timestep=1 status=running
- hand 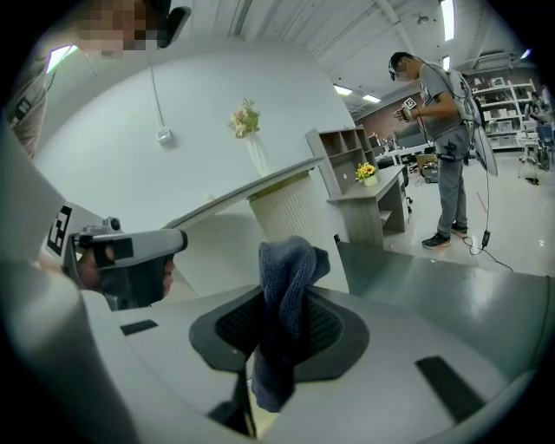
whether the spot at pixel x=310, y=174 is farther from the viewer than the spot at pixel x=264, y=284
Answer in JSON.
{"result": true}
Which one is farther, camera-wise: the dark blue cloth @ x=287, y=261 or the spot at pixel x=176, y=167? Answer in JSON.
{"result": "spot at pixel x=176, y=167"}
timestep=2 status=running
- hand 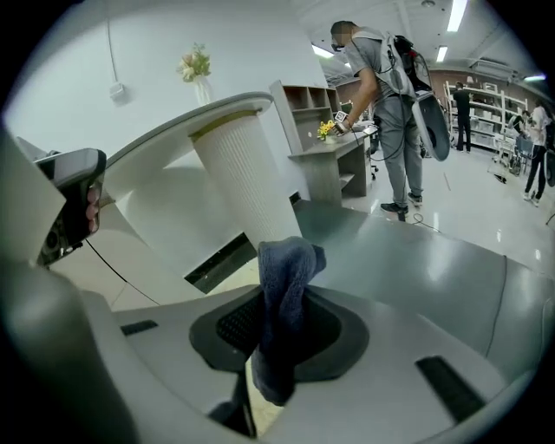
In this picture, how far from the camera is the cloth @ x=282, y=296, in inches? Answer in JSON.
{"result_in": 3.7}
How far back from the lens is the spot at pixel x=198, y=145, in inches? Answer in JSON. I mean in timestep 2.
{"result_in": 15.1}
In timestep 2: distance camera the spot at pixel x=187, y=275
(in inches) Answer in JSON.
{"result_in": 32.3}
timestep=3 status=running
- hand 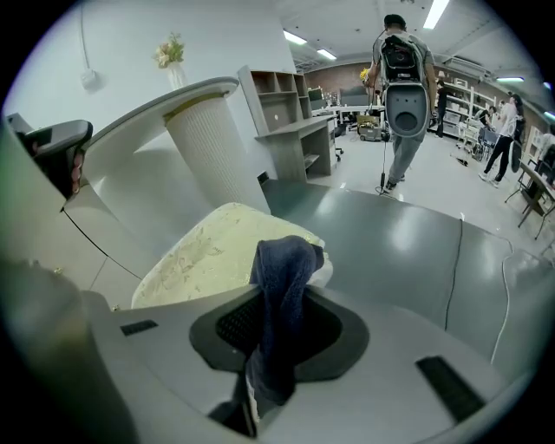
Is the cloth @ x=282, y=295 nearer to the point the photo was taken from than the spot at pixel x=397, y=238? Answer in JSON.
{"result": true}
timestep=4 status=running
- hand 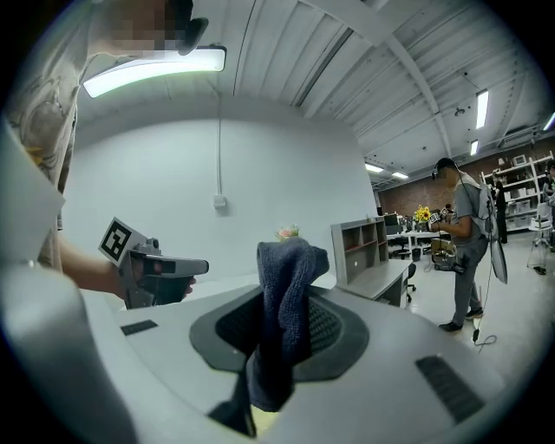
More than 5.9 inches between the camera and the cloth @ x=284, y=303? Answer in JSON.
{"result": false}
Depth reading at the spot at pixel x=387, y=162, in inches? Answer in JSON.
{"result_in": 121.2}
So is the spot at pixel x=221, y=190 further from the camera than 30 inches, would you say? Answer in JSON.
{"result": true}
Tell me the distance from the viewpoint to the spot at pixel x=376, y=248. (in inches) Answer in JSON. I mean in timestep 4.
{"result_in": 54.4}
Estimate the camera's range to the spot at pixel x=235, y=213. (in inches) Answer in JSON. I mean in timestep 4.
{"result_in": 38.6}
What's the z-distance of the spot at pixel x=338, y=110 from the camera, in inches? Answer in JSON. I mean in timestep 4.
{"result_in": 58.7}
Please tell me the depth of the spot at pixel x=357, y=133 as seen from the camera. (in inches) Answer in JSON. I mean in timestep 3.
{"result_in": 111.9}
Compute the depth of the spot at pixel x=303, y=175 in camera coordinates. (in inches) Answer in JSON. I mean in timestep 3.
{"result_in": 45.6}
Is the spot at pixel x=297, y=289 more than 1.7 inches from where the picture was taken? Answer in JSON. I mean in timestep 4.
{"result": true}
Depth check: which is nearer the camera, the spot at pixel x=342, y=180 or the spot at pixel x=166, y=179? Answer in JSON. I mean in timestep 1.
{"result": "spot at pixel x=166, y=179"}
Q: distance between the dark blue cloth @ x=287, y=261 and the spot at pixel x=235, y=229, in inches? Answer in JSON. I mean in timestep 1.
{"result_in": 31.4}
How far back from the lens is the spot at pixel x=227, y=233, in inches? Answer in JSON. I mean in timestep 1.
{"result_in": 32.1}
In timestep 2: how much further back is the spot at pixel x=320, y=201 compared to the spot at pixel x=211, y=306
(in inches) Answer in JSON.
{"result_in": 42.9}
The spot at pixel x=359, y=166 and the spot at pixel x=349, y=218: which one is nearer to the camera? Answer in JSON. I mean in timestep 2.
{"result": "spot at pixel x=349, y=218"}
